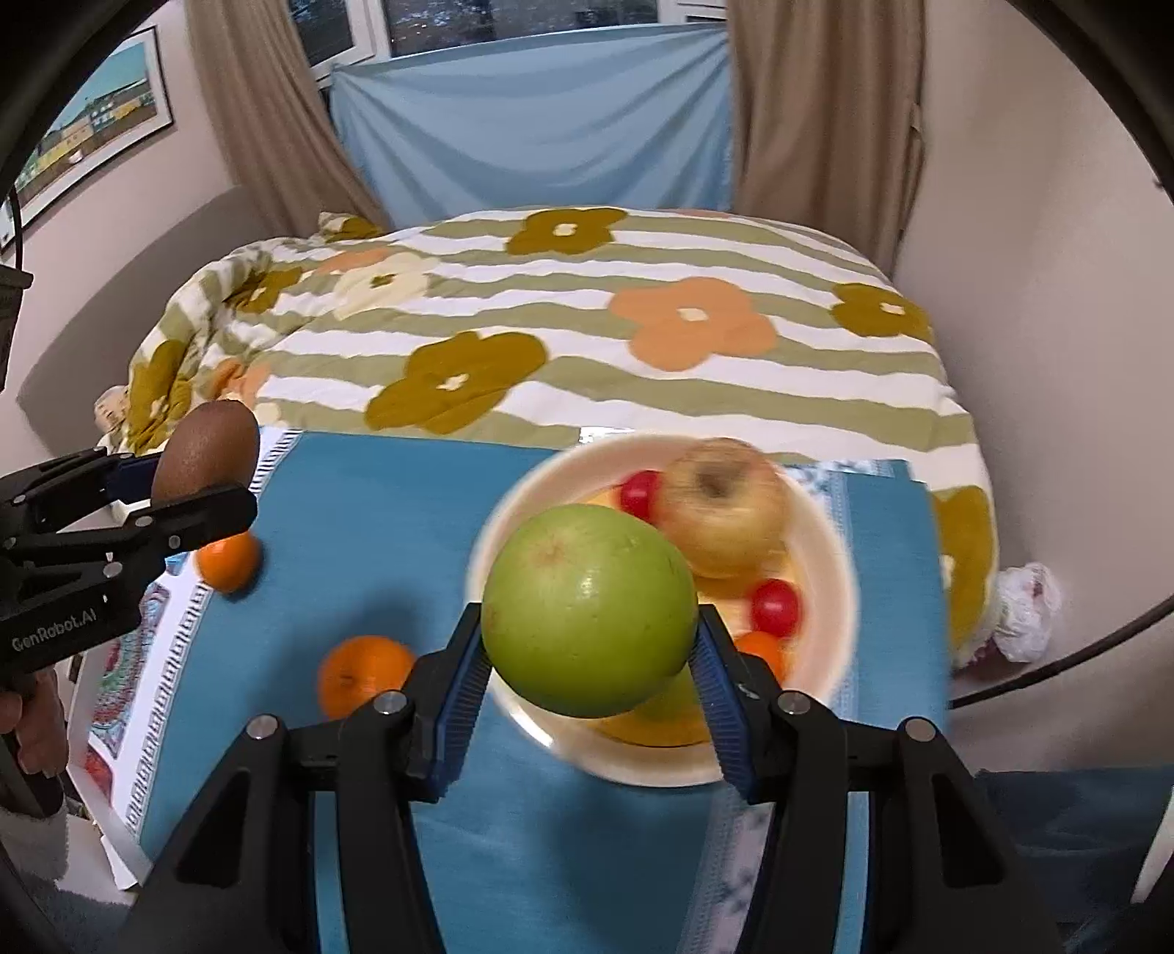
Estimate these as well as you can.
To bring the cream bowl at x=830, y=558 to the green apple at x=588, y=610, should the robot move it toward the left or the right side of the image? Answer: Left.
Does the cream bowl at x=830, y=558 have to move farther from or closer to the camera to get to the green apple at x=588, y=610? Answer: Closer.
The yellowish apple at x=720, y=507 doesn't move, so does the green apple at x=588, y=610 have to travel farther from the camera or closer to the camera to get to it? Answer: Farther.
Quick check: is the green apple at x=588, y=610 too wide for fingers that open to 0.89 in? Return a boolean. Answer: True
